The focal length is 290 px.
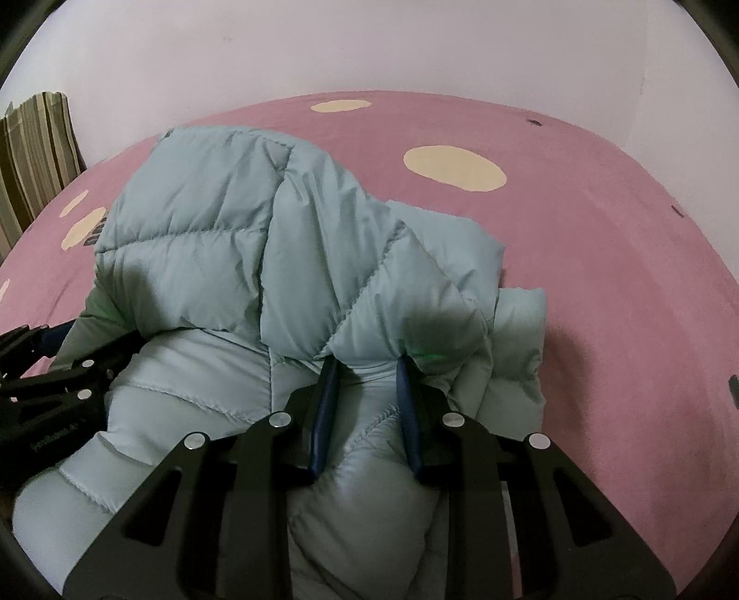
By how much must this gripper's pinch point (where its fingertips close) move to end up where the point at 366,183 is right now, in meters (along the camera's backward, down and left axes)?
(-0.103, -0.137, 0.001)

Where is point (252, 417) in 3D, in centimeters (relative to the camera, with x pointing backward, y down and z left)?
(-9.8, 4.5, 4.4)

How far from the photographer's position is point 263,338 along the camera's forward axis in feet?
0.37

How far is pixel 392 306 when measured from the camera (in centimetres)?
10.0

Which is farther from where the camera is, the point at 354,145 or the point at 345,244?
the point at 354,145

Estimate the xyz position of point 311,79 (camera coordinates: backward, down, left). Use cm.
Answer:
(-51.0, -51.1, 12.8)

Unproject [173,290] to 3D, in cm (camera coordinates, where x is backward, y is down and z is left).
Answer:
(-11.5, -0.5, 9.2)

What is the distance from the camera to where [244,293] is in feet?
0.37

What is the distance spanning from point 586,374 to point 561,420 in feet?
0.11

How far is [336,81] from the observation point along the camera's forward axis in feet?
1.69

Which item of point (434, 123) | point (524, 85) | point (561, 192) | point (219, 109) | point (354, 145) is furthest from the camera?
point (219, 109)

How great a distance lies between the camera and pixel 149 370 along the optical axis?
10.4 cm

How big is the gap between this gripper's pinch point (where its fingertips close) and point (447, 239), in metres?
0.08

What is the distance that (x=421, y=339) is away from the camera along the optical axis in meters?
0.10

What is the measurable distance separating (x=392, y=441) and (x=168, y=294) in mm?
119

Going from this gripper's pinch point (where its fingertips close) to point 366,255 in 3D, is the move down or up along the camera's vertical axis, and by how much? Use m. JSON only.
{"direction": "up", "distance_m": 0.053}

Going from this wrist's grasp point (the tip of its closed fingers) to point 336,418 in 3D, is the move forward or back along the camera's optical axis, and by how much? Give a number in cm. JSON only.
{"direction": "back", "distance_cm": 3.4}

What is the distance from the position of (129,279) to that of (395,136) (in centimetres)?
31.4

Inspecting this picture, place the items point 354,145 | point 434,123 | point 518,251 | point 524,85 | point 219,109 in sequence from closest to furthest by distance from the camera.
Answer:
point 518,251 < point 354,145 < point 434,123 < point 524,85 < point 219,109

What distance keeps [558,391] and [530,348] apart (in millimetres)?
31

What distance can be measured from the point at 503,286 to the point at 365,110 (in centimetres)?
39.6

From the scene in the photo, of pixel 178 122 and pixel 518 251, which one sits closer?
pixel 518 251

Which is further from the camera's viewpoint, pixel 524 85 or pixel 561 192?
pixel 524 85

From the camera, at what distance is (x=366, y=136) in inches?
12.21

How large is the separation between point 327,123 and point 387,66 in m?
0.31

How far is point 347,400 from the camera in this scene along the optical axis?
102 millimetres

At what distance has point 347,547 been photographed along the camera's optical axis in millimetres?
56
